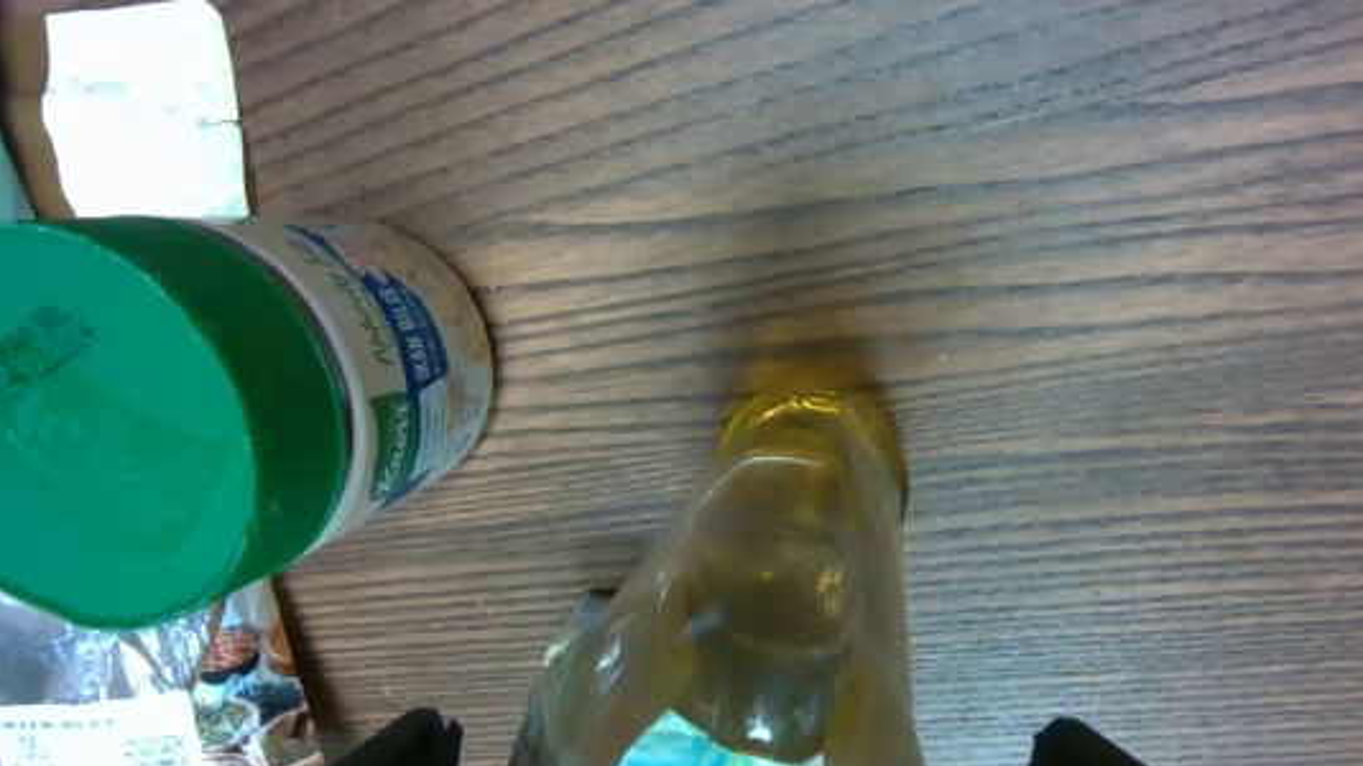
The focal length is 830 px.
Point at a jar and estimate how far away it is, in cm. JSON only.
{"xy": [225, 374], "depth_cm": 12.2}
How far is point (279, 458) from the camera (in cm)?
12.9
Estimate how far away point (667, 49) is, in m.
0.180
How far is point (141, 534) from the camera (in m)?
0.130
